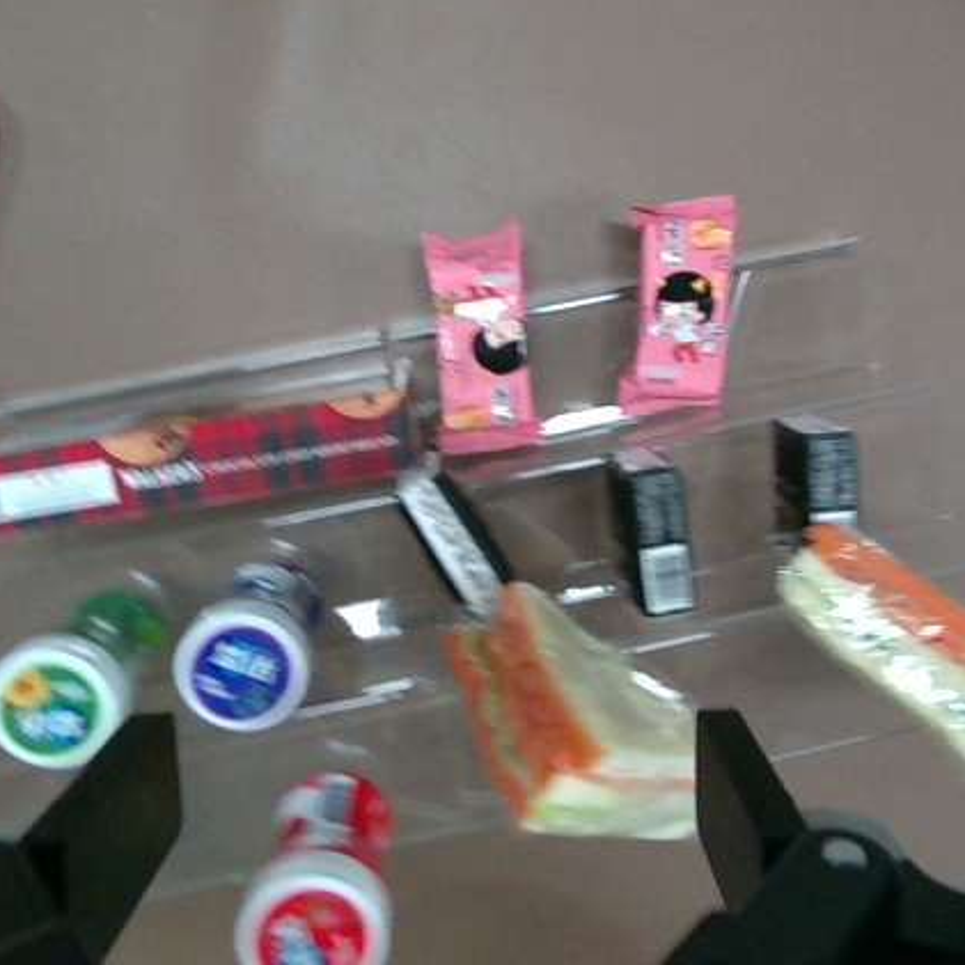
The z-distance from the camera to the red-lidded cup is 33.4 centimetres.
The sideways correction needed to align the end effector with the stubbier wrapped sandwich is 3.5 centimetres right.
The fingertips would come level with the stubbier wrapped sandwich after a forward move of 15.7 centimetres.
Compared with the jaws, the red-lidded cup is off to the left.
